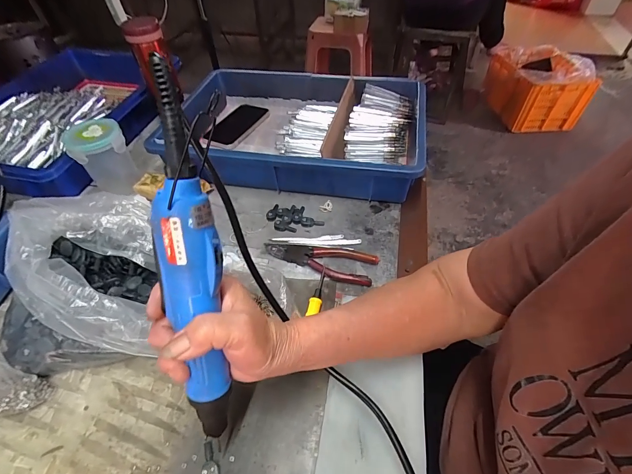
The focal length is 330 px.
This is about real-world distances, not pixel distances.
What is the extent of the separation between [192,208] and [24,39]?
2.162 metres

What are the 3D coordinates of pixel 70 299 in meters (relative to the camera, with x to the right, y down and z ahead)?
(-0.241, 0.061, 0.319)

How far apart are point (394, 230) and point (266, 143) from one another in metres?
0.309

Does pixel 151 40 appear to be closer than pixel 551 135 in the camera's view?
Yes

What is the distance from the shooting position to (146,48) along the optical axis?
1.798 ft

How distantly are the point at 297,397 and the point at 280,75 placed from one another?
575 mm

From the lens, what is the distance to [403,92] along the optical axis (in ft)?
1.978

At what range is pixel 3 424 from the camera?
319 millimetres

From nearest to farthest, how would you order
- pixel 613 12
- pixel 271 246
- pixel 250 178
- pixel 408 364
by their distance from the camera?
1. pixel 408 364
2. pixel 271 246
3. pixel 250 178
4. pixel 613 12

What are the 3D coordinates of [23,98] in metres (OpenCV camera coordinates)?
(-0.548, -0.260, 0.614)

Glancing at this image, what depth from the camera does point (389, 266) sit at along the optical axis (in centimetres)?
42.6

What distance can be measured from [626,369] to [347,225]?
34.0cm

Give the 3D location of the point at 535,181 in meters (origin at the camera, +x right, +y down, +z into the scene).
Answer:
(0.897, -0.228, 1.328)

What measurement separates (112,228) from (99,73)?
64.9cm

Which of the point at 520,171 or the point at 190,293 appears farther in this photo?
the point at 520,171

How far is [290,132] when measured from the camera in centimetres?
59.6

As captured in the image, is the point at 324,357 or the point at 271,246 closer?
the point at 324,357

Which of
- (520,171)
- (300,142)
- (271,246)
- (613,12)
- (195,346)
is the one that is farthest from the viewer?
(613,12)

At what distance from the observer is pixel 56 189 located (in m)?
0.507

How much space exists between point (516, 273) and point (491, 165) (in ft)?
4.556

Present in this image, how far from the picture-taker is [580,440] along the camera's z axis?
0.631ft

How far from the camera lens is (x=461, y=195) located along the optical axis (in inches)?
52.59

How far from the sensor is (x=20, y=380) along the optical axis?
12.83 inches
